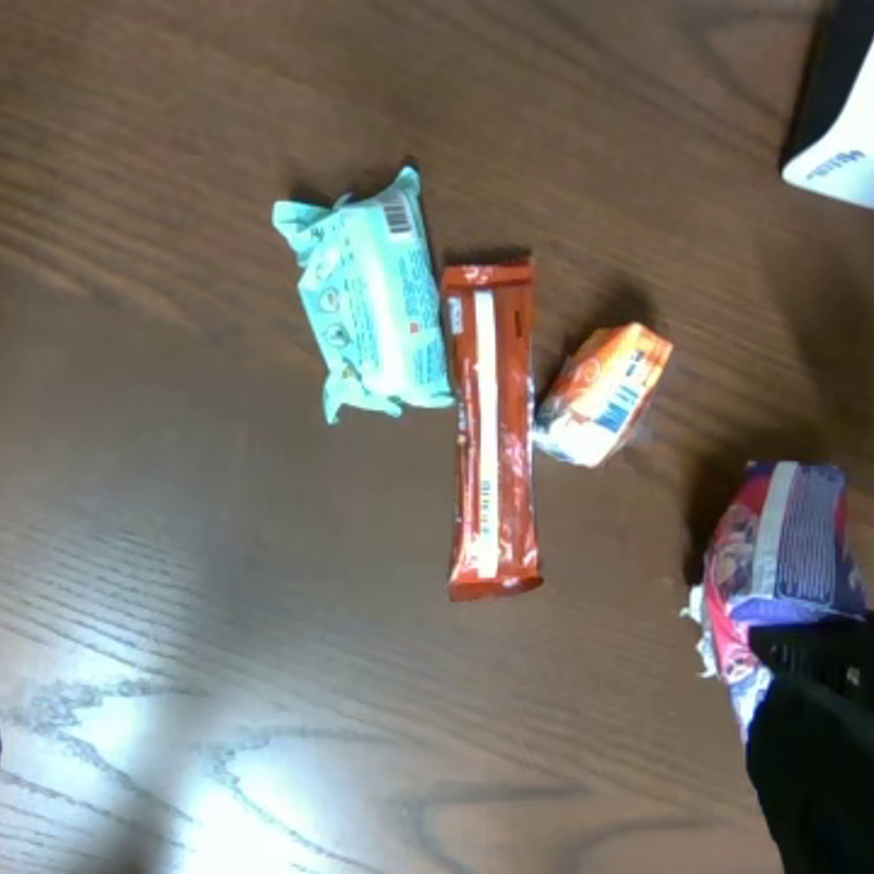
Is the small orange packet at (491, 292) on the left or right of the gripper as seen in the photo?
Answer:
Right.
How far from the camera would you say the small orange packet at (491, 292) is in mm?
Answer:
Approx. 412 millimetres.
What's the sideways correction so the jaws line up with the teal packet at (360, 243) in mm?
Answer:
Left: 4 millimetres.
Project the fingertip-to-teal packet at (360, 243) vector onto the approach axis: how long is it in mm?
Answer:
Approx. 317 millimetres.
